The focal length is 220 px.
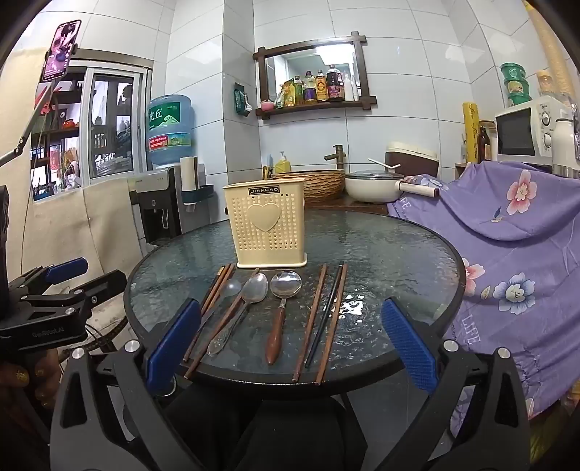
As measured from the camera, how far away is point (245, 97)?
1.14 metres

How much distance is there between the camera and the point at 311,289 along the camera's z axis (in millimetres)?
334

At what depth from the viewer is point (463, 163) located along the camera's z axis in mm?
993

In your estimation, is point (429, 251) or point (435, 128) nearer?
point (429, 251)

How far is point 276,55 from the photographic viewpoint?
3.951ft

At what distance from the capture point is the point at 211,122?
108.7 cm

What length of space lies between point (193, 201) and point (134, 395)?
3.579 ft

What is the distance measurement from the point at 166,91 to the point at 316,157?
1.15m

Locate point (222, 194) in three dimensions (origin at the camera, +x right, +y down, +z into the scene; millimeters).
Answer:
(-381, -224, 1201)

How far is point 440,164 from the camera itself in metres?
1.09

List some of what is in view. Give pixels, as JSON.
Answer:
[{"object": "clear plastic spoon", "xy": [232, 288]}]

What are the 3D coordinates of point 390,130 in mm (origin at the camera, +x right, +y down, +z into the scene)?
(608, -625, 1151)

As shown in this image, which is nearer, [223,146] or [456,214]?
[456,214]

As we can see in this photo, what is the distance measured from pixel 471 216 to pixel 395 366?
0.73m

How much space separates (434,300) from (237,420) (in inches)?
13.35

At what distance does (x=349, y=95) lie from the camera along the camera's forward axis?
1.09 metres

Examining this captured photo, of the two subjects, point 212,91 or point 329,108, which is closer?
point 212,91

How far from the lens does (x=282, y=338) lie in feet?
0.77
